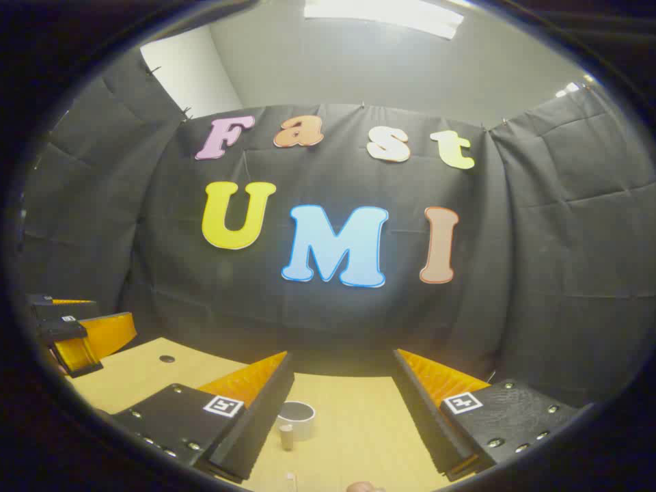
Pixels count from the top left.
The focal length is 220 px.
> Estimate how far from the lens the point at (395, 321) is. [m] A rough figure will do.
It's 0.70 m away.
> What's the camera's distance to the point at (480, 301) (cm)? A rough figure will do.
Approximately 66 cm.
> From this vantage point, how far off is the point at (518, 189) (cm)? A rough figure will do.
I'd estimate 67 cm.
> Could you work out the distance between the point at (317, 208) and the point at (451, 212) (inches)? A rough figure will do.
Somewhere around 21 in.
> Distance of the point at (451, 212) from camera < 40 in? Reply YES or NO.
YES
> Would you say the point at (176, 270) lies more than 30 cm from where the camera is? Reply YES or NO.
YES
